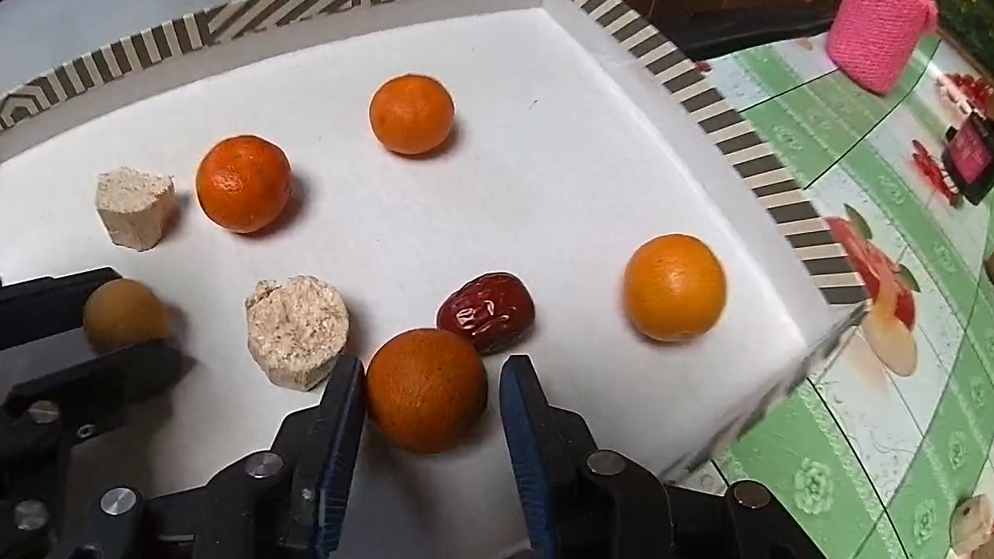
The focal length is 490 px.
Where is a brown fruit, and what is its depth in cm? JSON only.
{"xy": [427, 379], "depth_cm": 10.8}
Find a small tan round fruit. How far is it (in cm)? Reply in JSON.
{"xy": [125, 312], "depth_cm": 12.0}
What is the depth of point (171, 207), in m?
0.161
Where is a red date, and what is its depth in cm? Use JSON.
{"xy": [489, 312], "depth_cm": 13.3}
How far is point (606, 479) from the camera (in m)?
0.072
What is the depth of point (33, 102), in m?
0.167
